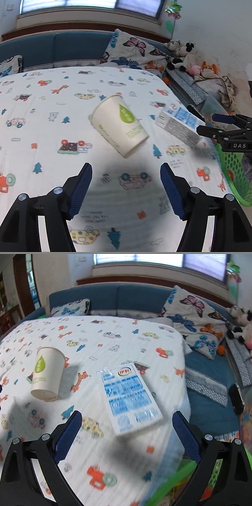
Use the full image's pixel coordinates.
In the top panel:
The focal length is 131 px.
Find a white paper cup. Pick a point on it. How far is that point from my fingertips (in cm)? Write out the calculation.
Where the fingertips would meet: at (125, 166), depth: about 13.1 cm
White paper cup: at (120, 125), depth: about 18.6 cm
Forward = object depth - fingertip depth = 18.6 - 13.1 = 5.5 cm
Right of the fingertips: about -0.7 cm
Down from the fingertips: about -4.4 cm
Distance = sqrt(forward^2 + right^2 + down^2) = sqrt(5.5^2 + (-0.7)^2 + (-4.4)^2) = 7.1 cm
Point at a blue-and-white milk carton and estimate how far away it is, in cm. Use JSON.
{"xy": [180, 126], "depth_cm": 25.7}
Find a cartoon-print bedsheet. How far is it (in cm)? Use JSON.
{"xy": [19, 119], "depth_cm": 20.9}
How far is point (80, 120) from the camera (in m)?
0.248
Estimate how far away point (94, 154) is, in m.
0.210
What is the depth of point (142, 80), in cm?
43.1
